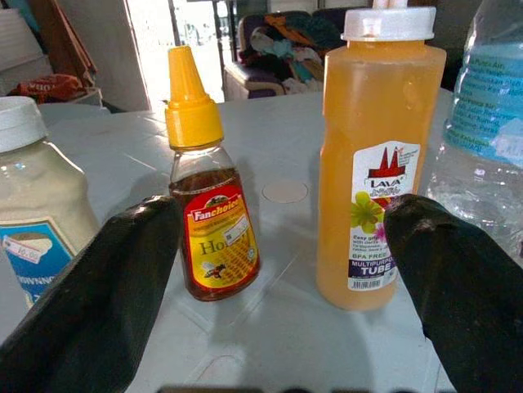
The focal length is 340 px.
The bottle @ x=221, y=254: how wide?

40 mm

